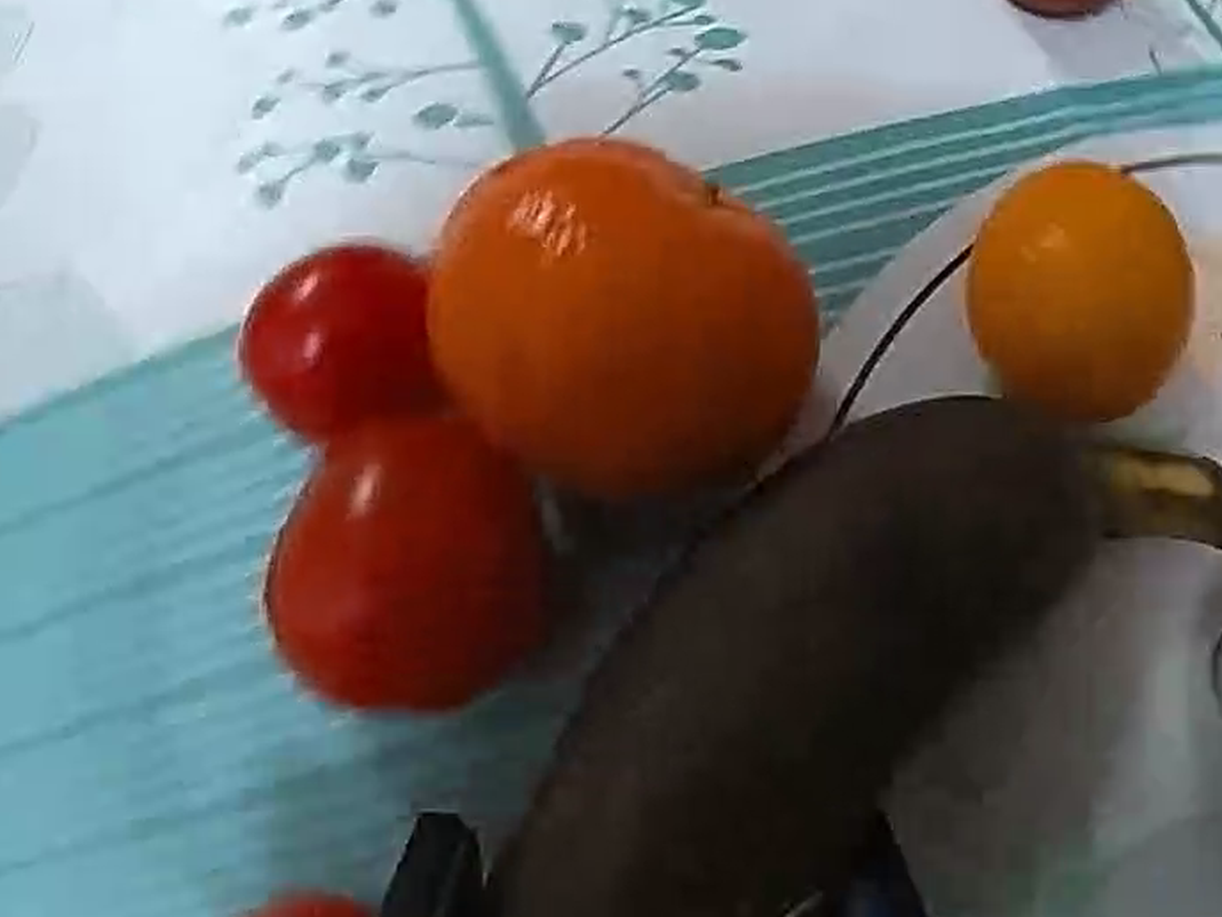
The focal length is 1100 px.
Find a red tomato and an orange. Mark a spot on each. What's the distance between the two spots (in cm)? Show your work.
Red tomato: at (405, 589), depth ≈ 11.6 cm
Orange: at (622, 324), depth ≈ 11.0 cm
Gap in the image plane ≈ 3.6 cm
Depth gap = 11.6 - 11.0 = 0.6 cm
Distance = √(gap in the image plane² + depth gap²) = √(3.6² + 0.6²) = 3.6 cm
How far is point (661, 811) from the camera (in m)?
0.098
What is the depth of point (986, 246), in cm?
12.9
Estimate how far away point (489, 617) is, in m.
0.121
